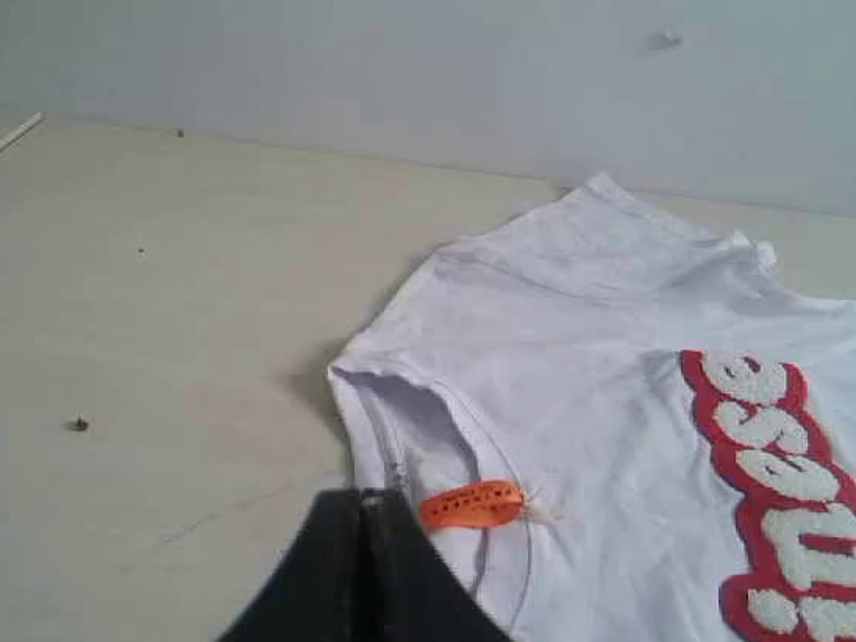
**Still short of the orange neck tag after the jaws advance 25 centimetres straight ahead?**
no

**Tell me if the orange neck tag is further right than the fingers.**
yes

